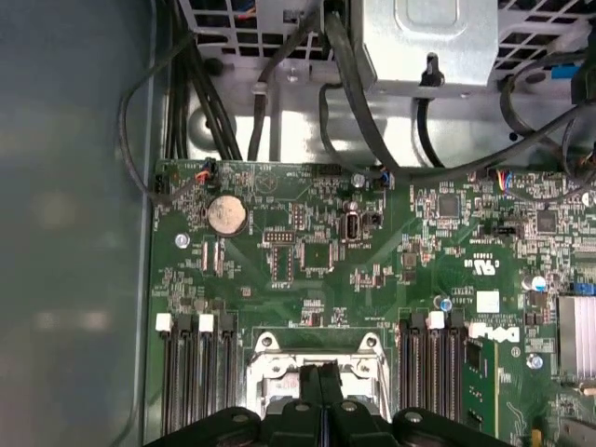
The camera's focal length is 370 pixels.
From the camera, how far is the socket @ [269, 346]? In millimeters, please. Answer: The camera is 197 mm from the socket @ [269, 346].
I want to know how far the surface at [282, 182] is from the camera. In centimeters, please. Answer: The surface at [282, 182] sits about 20 cm away.
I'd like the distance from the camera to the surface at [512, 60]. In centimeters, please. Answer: Close to 21 cm.
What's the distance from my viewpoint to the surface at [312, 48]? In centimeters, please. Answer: Its depth is about 20 cm.
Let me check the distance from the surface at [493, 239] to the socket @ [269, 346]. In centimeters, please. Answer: About 14 cm.
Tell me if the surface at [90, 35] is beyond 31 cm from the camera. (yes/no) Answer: No.
